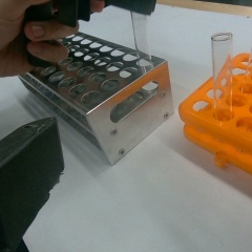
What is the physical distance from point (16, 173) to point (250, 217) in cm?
17.6

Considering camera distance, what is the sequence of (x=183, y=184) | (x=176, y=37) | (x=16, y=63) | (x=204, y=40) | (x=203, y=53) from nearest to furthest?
(x=183, y=184), (x=16, y=63), (x=203, y=53), (x=204, y=40), (x=176, y=37)

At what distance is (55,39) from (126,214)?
0.200m

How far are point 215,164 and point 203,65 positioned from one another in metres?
0.193

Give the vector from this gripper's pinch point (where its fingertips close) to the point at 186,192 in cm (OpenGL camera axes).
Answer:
(3.0, -5.4, -9.2)

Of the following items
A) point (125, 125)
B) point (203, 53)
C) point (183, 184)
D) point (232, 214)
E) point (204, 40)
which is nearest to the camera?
point (232, 214)

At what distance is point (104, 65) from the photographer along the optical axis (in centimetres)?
25.3

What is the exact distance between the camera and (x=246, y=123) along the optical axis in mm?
182

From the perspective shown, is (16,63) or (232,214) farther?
(16,63)

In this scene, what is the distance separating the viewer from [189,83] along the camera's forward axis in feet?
1.030

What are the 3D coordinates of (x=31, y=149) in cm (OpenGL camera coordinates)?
(-2.8, -0.7, -7.5)

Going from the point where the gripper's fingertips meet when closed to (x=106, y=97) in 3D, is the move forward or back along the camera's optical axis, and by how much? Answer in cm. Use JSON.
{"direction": "forward", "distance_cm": 10.0}

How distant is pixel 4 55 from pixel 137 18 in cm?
14.5

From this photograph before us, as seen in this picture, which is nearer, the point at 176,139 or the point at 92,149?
the point at 176,139

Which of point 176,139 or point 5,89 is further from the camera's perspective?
point 5,89

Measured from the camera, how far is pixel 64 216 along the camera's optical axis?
0.721 ft

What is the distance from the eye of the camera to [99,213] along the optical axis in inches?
8.34

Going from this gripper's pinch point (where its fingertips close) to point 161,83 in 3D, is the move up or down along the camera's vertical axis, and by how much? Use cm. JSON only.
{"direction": "up", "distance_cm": 5.2}

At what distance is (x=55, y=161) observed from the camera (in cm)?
8.5

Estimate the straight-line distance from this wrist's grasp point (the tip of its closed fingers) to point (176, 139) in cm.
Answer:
14.4

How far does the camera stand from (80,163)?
26.3 centimetres

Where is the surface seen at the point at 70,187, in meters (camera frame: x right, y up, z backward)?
(-0.056, -0.063, -0.242)

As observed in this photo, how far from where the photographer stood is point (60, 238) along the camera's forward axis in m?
0.205

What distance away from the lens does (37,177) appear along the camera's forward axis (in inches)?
3.00

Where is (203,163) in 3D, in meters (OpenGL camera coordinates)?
(0.077, -0.037, -0.218)

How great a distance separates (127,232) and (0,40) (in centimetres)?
21.0

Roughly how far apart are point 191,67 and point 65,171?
0.760ft
